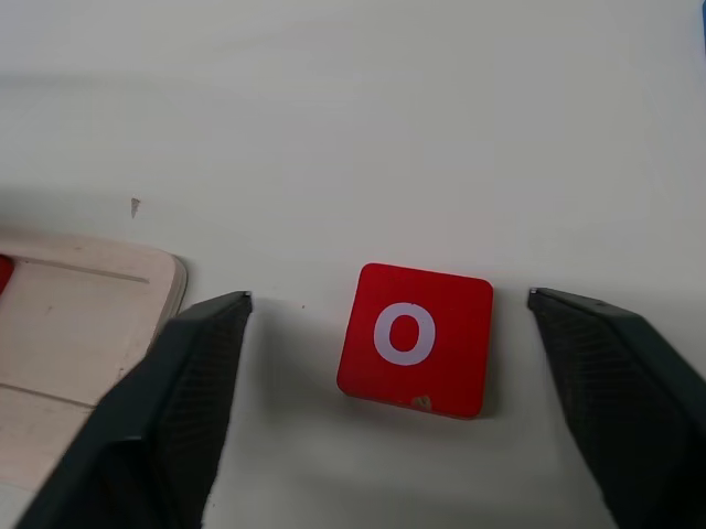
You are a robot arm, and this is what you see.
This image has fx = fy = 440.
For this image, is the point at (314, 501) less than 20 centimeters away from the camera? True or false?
True
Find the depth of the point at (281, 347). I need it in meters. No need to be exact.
0.12 meters
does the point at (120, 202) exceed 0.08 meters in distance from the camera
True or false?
True
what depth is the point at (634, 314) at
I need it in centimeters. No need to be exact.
8 centimeters
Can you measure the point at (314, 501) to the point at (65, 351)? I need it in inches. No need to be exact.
3 inches
